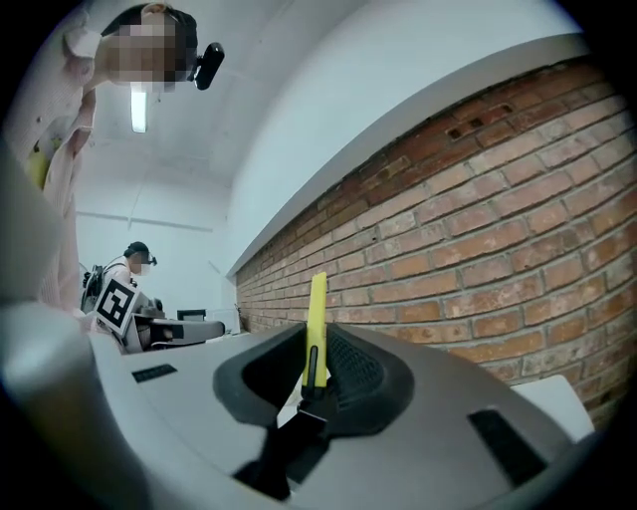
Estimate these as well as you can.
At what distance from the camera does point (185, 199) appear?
The camera is 69.9 inches from point (185, 199).
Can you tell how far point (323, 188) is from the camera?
Maybe 21.7 inches.
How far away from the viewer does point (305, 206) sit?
Estimated at 25.6 inches.
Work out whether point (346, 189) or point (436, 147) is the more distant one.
The farther one is point (346, 189).
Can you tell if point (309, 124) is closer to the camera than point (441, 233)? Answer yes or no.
no
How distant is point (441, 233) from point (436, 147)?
roughly 9.6 inches
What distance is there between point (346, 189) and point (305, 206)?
roughly 8.1 inches
